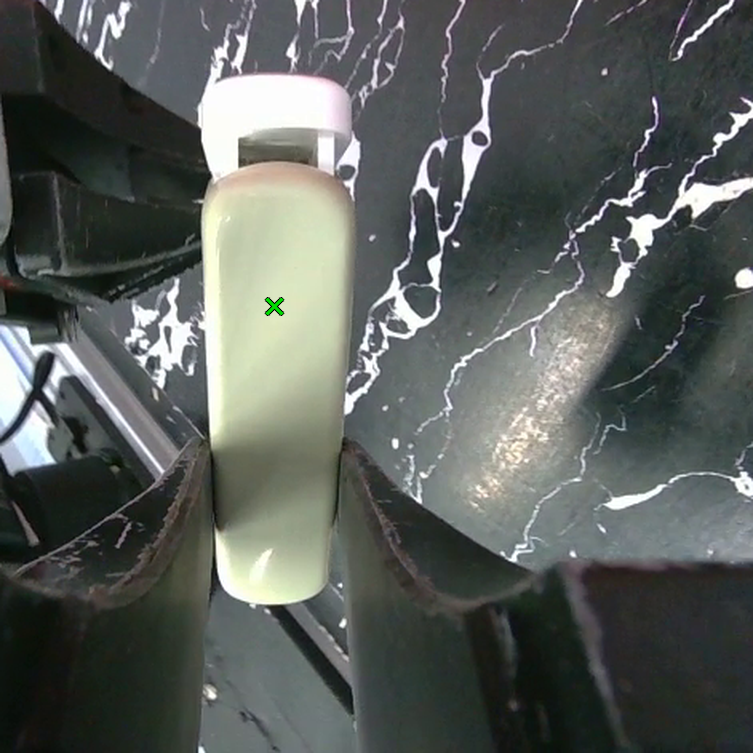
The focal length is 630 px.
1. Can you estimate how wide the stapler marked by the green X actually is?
Approx. 2.9cm
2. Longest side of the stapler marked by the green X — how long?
Approx. 11.3cm
